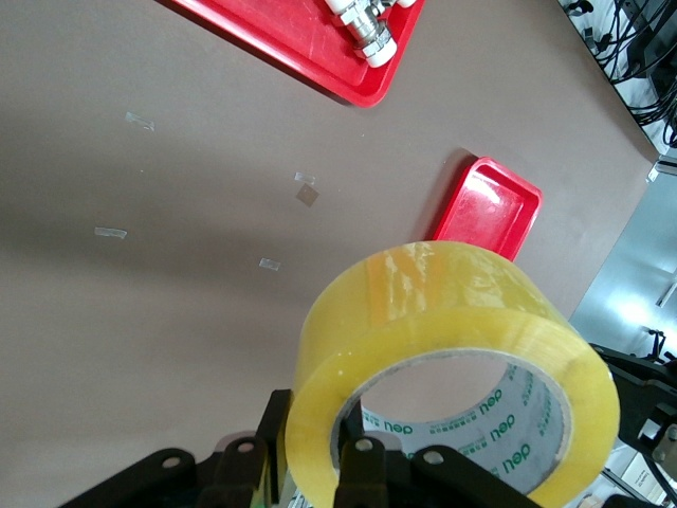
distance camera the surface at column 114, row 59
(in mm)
396 millimeters
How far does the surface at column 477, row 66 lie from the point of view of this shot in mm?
658 millimeters
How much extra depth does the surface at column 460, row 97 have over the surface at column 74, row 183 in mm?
245 millimeters
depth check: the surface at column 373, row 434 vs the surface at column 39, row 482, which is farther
the surface at column 39, row 482
